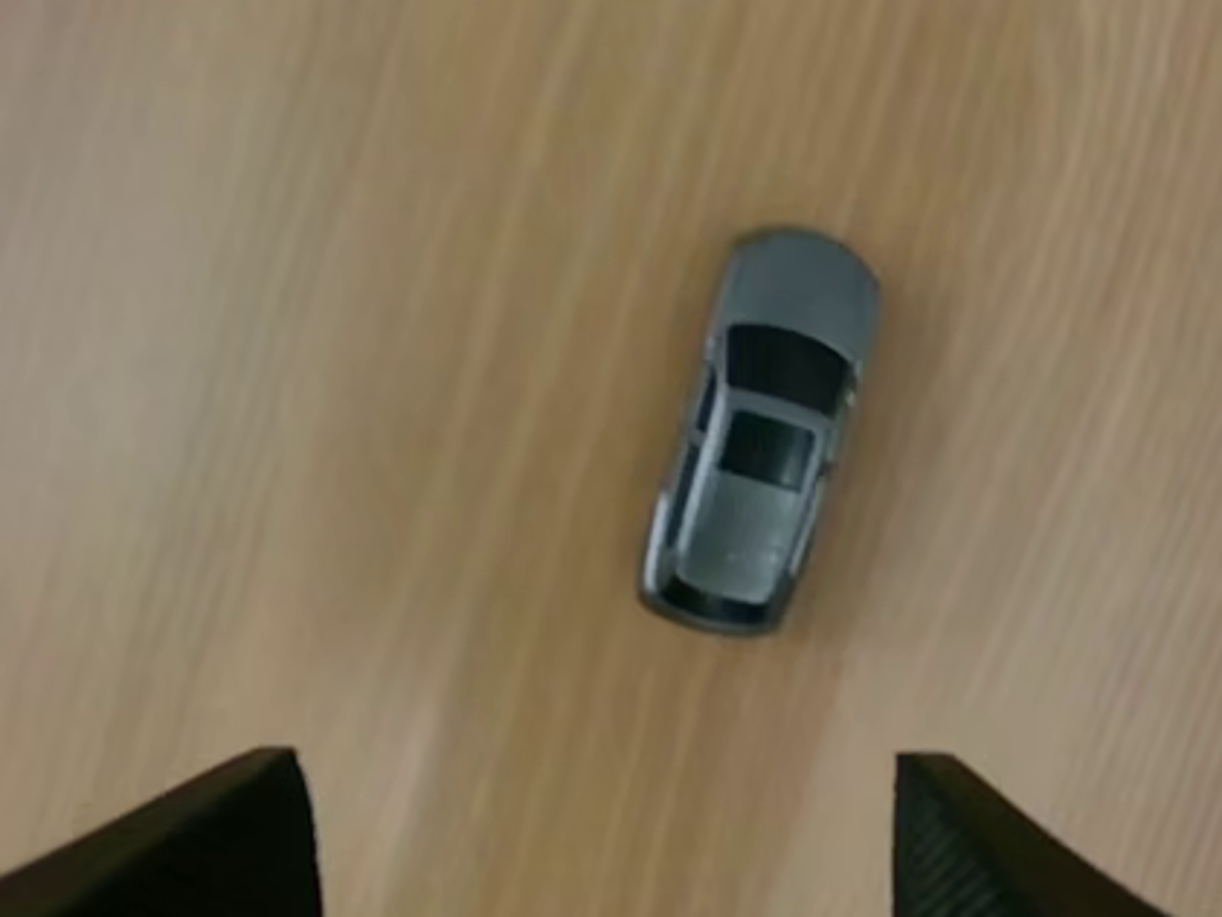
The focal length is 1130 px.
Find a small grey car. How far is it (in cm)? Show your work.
Location: (761, 430)
Opposite edges: (700, 628), (820, 234)
Size in the image = sqrt((820 - 700)^2 + (628 - 234)^2) = 412 px
Real size ≈ 6.8 cm
Depth = focal length * real size / size in the image = 1130 * 6.8 / 412 = 18.7 cm
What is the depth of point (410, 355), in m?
0.19
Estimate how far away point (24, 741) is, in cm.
19.3
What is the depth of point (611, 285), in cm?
19.5
